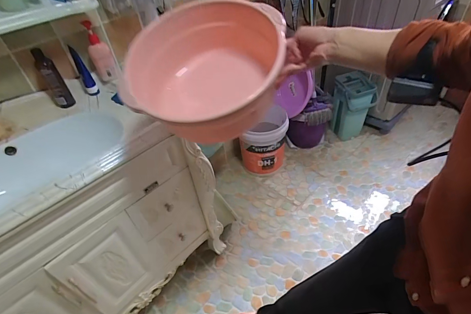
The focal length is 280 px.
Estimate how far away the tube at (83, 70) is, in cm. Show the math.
Edges: (68, 44), (94, 95)
True size ≈ 19.4 cm
Apparent size = sqrt((94 - 68)^2 + (95 - 44)^2) = 57 px
Distance = focal length * true size / apparent size = 280 * 19.4 / 57 = 95.3 cm
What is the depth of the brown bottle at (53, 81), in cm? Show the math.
Edges: (34, 48), (68, 107)
True size ≈ 22.2 cm
Apparent size = sqrt((68 - 34)^2 + (107 - 48)^2) = 68 px
Distance = focal length * true size / apparent size = 280 * 22.2 / 68 = 91.4 cm
